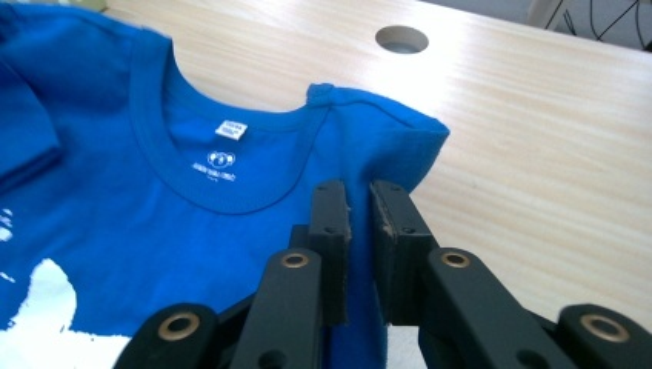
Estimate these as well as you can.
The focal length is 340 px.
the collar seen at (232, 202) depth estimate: 17.7 cm
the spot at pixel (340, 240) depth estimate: 7.6 cm
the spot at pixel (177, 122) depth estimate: 19.9 cm
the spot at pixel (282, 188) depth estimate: 17.7 cm
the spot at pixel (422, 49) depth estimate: 31.5 cm
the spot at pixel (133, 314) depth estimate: 14.1 cm
